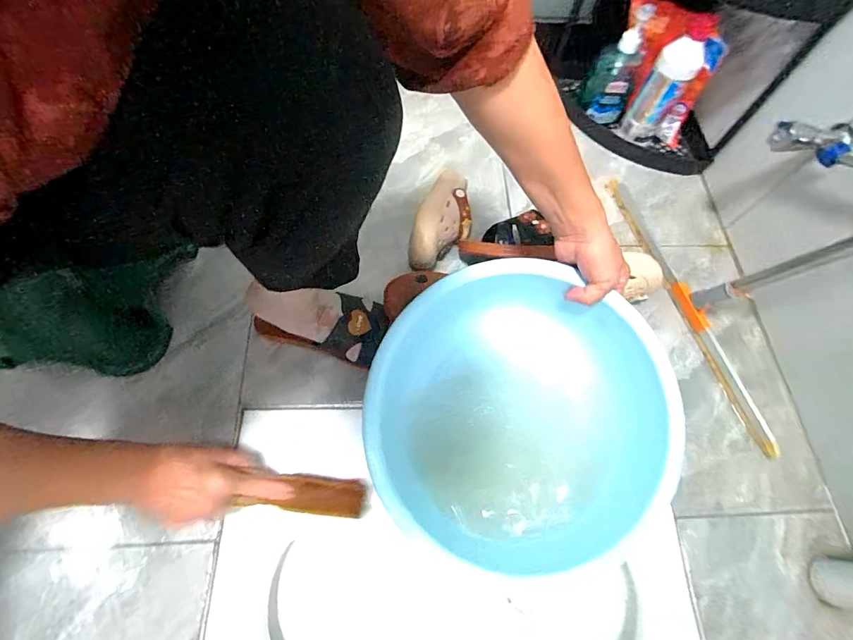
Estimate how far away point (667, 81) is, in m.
0.62
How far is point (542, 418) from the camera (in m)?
0.38
